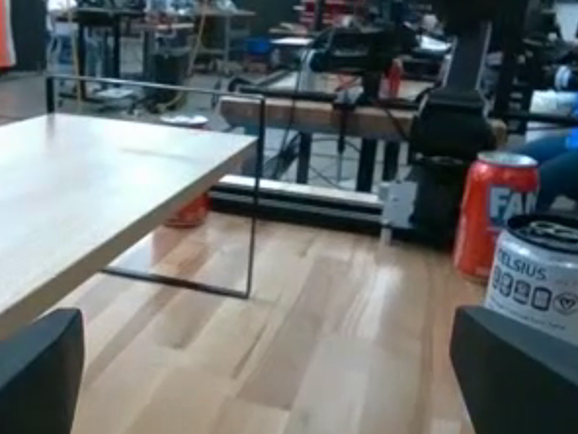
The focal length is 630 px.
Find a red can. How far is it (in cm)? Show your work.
Pixel: (500, 184)
Endpoints: (483, 277), (508, 153)
Size in pixels = √((508 − 483)² + (277 − 153)²) = 126 px
Actual size ≈ 12.4 cm
Depth = focal length × actual size / size in pixels = 630 × 12.4 / 126 = 62.0 cm
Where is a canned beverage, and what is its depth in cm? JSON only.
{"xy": [561, 259], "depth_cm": 28.1}
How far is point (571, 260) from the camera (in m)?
0.28
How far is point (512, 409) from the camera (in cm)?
8.9
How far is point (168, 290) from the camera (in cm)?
58.3
